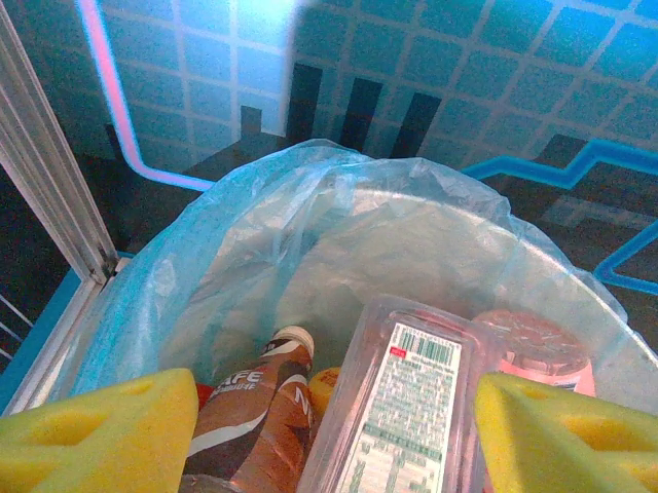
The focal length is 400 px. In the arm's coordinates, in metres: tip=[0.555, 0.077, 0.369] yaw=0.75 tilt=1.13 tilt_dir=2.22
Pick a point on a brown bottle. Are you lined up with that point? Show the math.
Brown bottle: pixel (252, 412)
Where the gripper would land if lowered vertically: (284, 465)
Error right in the image ≈ -0.018 m
Error up in the image ≈ 0.023 m
Image right, in the arm's axes = (cos(yaw), sin(yaw)) = (cos(0.75), sin(0.75)) = (0.732, 0.682)
Image up, in the arm's axes = (-sin(yaw), cos(yaw)) = (-0.682, 0.732)
Move = error right × image right + error up × image up = -0.018 × (0.732, 0.682) + 0.023 × (-0.682, 0.732) = (-0.029, 0.005) m
New position = tip + move = (0.555, 0.077) + (-0.029, 0.005) = (0.526, 0.082) m
Distance to move = √((-0.029)² + 0.005²) = 0.029 m
Lined up (within 0.02 m)? 0.029 ≥ 0.02, so no
